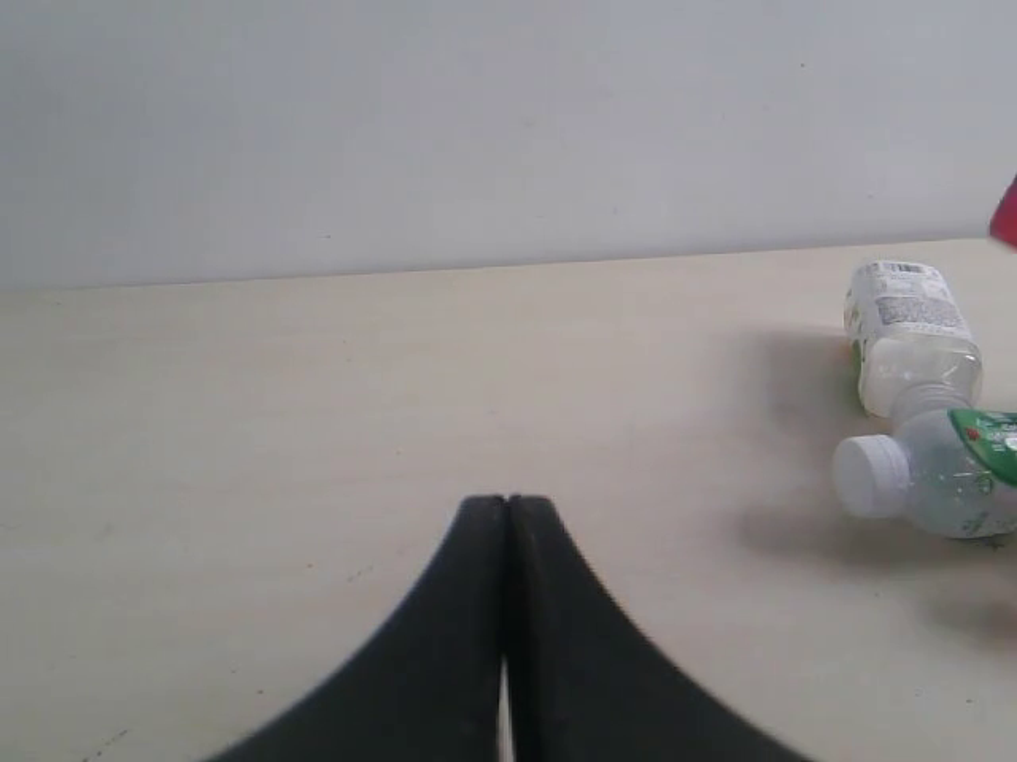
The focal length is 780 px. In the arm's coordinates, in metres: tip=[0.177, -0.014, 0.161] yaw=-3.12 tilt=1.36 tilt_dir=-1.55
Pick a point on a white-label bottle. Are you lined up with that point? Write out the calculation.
White-label bottle: pixel (909, 334)
Where the gripper would land if lowered vertically: below the picture
Error right in the picture ≈ 0.239 m
Error up in the picture ≈ 0.316 m
Picture right, in the arm's axes = (cos(yaw), sin(yaw)) = (cos(-3.12), sin(-3.12)) = (-1.000, -0.022)
Picture up, in the arm's axes = (-sin(yaw), cos(yaw)) = (0.022, -1.000)
Move = error right × picture right + error up × picture up = 0.239 × (-1.000, -0.022) + 0.316 × (0.022, -1.000) = (-0.232, -0.321) m
Goal = tip + move = (0.177, -0.014) + (-0.232, -0.321) = (-0.055, -0.335) m
Distance to move = √((-0.232)² + (-0.321)²) = 0.396 m
Lined up (within 0.02 m)? 0.396 ≥ 0.02, so no
